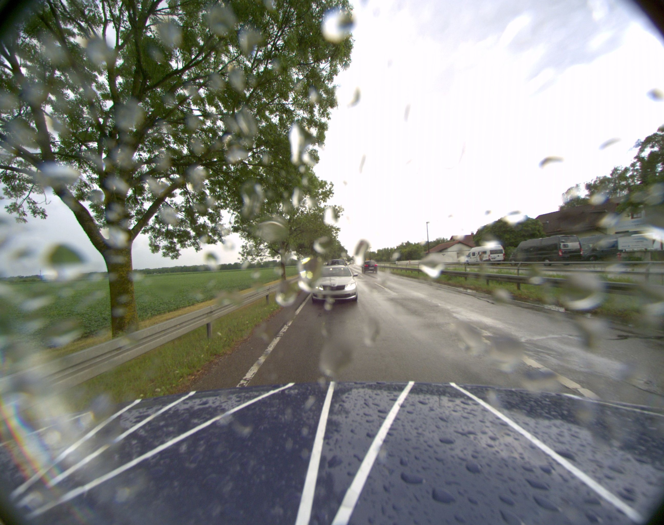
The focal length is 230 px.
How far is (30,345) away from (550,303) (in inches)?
774

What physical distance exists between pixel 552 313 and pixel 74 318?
76.3 feet

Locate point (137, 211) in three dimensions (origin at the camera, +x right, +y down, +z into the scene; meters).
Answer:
(-9.00, -2.47, 10.71)

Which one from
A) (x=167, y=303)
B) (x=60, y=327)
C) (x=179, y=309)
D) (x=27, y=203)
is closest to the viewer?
(x=27, y=203)

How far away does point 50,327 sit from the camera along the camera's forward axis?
1171cm

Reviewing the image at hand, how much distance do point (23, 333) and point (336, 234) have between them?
2482 cm

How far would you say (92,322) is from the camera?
487 inches

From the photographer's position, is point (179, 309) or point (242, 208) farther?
point (179, 309)

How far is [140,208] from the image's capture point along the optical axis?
32.9 feet

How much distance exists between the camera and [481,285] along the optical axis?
12.1 meters

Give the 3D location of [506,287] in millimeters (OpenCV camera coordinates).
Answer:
(8887, 1154, 11966)

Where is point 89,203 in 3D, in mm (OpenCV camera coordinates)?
(-9914, -2491, 9481)

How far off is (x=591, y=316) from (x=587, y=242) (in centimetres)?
2662

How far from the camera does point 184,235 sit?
11242 mm

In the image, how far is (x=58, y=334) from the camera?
10.7 metres

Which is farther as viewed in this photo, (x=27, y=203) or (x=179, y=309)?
(x=179, y=309)

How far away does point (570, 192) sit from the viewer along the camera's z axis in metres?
52.7

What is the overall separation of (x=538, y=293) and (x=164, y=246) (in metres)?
15.9

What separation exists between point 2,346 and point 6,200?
19.5 feet

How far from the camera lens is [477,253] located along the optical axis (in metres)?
32.3

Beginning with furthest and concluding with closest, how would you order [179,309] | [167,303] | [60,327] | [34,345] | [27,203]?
1. [167,303]
2. [179,309]
3. [60,327]
4. [34,345]
5. [27,203]

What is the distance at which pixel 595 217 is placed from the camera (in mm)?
30321

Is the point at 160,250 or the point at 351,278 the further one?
the point at 160,250
